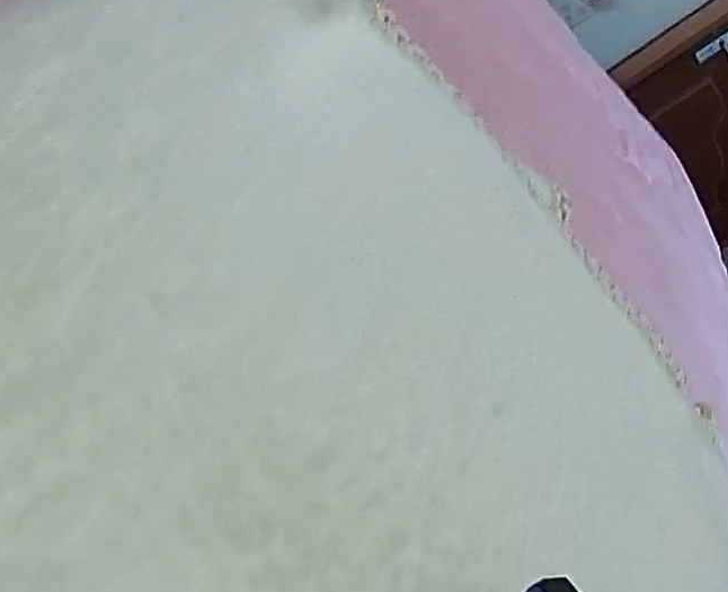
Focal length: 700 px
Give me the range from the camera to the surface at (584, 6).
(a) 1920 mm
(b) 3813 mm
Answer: a
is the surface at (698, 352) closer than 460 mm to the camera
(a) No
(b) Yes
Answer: a
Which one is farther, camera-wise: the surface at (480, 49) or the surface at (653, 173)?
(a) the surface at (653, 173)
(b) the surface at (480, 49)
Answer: a
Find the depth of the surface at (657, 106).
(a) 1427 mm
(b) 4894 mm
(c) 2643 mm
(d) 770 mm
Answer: c
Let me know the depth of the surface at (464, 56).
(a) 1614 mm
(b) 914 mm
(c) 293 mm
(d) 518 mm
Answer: d
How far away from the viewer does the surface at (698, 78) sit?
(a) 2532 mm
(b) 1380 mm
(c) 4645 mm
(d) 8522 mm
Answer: a
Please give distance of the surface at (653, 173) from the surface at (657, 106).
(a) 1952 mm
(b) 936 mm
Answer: a
